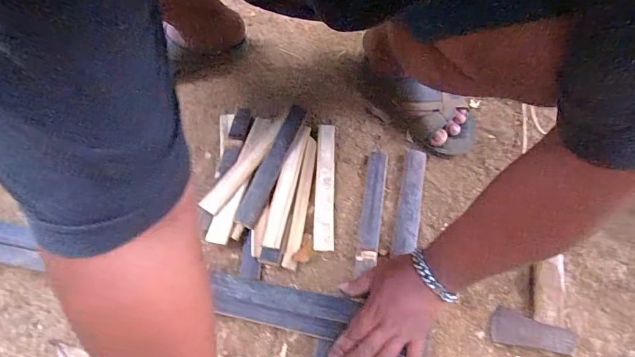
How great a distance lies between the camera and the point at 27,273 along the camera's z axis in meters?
0.507

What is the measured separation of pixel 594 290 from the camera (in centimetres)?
49.0

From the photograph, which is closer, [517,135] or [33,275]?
[33,275]

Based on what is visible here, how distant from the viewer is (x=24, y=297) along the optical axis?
0.491m

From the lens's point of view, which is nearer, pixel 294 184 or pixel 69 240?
pixel 69 240

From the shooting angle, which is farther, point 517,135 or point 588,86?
point 517,135

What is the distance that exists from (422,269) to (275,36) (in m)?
0.560

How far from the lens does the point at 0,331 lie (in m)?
0.472

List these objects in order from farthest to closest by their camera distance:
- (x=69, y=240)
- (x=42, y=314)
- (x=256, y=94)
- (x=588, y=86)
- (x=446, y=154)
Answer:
(x=256, y=94) → (x=446, y=154) → (x=42, y=314) → (x=588, y=86) → (x=69, y=240)

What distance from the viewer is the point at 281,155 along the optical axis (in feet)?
1.864

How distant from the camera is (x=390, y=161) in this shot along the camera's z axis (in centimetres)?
60.0

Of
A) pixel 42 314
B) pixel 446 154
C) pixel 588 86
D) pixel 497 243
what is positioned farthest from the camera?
pixel 446 154

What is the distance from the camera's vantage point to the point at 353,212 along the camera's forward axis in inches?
21.79

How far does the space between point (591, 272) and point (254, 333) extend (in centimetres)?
46.3

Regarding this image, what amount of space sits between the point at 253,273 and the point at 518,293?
1.160 ft

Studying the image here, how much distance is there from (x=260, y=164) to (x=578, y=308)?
0.475 meters

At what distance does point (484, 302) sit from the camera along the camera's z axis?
0.486 metres

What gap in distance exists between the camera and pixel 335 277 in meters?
0.505

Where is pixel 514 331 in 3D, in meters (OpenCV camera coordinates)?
(0.248, 0.192, 0.458)

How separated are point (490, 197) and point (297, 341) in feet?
0.949

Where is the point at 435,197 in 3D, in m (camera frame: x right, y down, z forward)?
(0.180, 0.029, 0.563)

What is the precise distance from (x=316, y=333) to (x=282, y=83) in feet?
1.446

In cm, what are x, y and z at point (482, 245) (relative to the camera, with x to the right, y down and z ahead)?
(16.1, 6.5, 35.7)
